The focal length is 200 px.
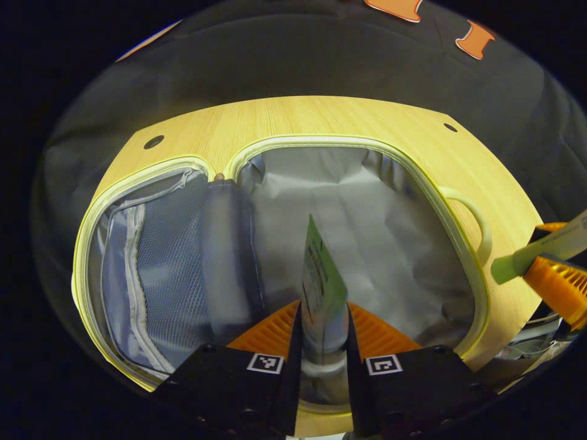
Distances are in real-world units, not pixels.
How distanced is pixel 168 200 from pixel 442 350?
0.969 feet

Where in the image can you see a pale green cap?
[508,268]

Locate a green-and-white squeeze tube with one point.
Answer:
(320, 287)

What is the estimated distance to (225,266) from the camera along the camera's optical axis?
0.138 metres

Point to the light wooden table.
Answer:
(313, 119)

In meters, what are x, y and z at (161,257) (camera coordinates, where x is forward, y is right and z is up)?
(0.172, -0.145, -0.044)

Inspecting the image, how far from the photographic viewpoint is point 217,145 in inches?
13.51

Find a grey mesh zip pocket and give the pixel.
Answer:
(160, 256)

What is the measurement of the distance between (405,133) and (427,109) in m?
0.345

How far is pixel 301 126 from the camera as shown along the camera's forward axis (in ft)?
1.213

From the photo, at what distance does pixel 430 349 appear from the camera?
0.174 ft

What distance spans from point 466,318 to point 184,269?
0.951 feet

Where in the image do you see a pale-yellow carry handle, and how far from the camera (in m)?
(475,217), 0.160 m

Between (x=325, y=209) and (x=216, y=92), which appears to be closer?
(x=325, y=209)

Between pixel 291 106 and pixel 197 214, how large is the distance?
40.9 centimetres

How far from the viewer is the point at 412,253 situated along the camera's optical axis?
196 mm

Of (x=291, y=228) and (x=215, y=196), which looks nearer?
(x=215, y=196)

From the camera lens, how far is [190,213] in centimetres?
19.5

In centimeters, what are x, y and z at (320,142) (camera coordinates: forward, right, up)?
(22.1, 3.0, 10.9)

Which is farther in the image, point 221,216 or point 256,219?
point 256,219

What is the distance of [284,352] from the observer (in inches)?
2.94

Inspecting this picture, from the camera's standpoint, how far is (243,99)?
450 mm
